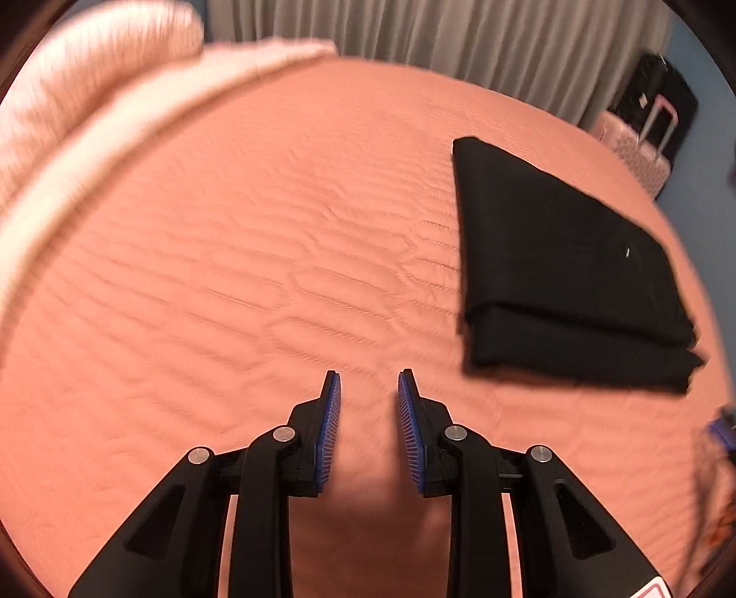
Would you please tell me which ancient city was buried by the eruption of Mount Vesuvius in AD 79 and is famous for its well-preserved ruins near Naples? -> The city was Pompeii.
How far into the scene is the black pants located at (561, 271), counting from the camera? Round it. -> 0.17 m
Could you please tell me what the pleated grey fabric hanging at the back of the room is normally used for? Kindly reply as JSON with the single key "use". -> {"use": "covering a window to block light and give privacy"}
Estimate depth: the salmon bedspread located at (257, 257). Round it. -> 0.17 m
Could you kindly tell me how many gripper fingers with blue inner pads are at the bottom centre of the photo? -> There are two gripper fingers with blue inner pads.
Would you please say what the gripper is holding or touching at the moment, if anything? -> Nothing at all
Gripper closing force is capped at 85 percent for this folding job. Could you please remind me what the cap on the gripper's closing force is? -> 85 percent
